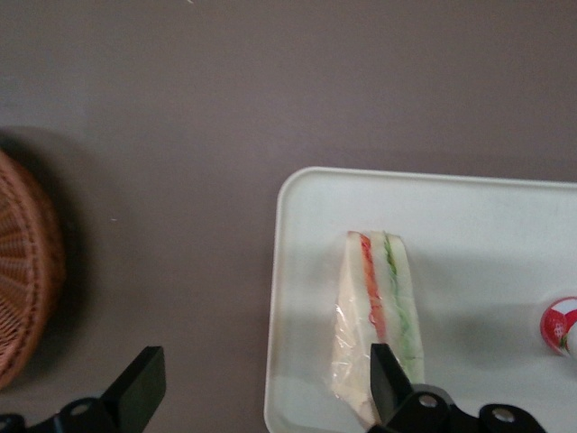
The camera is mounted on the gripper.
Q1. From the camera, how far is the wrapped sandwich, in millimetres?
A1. ~254 millimetres

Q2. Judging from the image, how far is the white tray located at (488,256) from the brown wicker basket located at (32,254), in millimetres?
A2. ~390 millimetres

